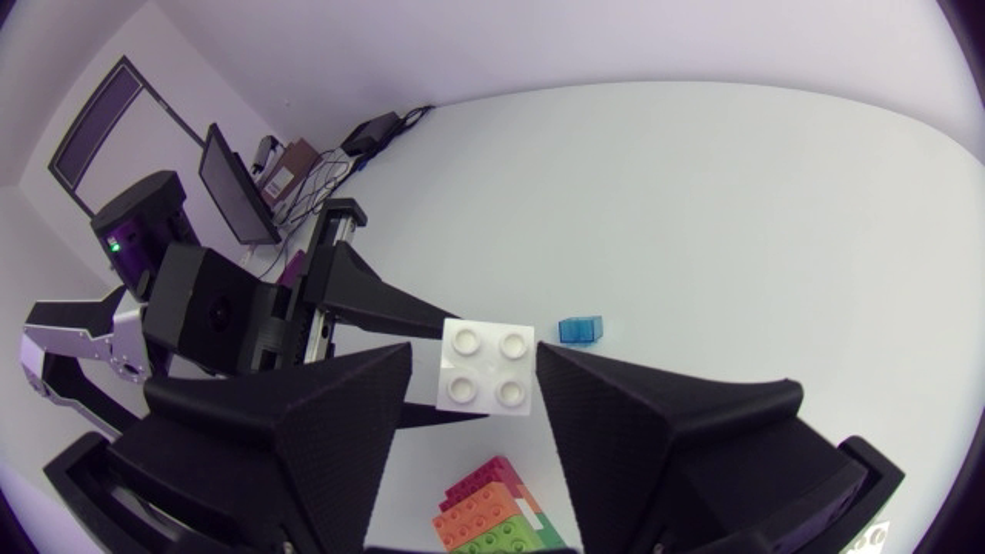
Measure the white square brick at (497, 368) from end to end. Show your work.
Real size ≈ 3.1 cm
Endpoints: (441, 363), (532, 372)
Size in pixels = √((532 − 441)² + (372 − 363)²) = 91 px
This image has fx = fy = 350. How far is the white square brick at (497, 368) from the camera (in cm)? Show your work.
Distance = focal length × real size / size in pixels = 350 × 3.1 / 91 = 11.9 cm
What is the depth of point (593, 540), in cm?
7.5
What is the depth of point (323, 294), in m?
0.146
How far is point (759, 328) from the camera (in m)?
0.216
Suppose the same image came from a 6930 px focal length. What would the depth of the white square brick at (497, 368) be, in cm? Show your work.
Distance = focal length × real size / size in pixels = 6930 × 3.1 / 91 = 236.1 cm
